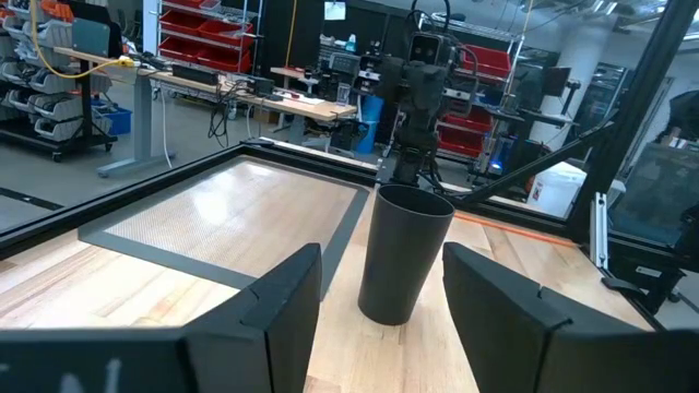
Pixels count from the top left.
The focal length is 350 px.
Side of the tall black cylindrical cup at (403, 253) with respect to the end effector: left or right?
right
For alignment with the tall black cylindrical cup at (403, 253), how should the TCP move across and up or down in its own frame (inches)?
1.4 in to the right, then 4.0 in down
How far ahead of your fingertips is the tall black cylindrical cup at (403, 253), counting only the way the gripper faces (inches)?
7.6 in
